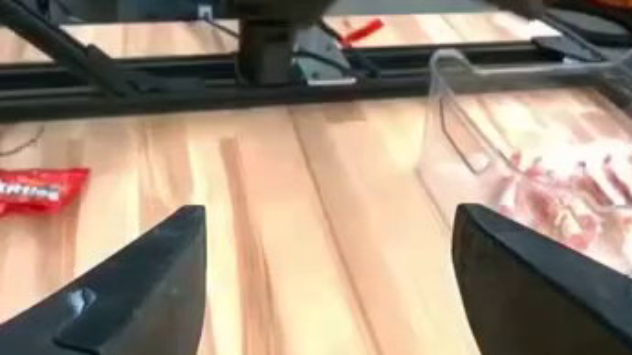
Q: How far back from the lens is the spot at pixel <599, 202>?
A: 49.9 cm
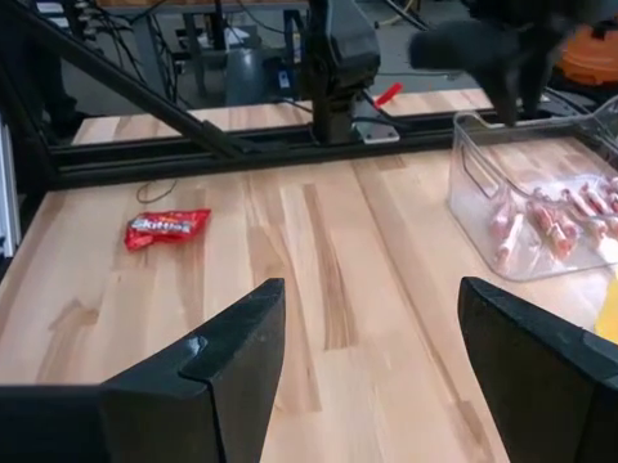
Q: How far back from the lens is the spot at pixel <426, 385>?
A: 31.8 cm
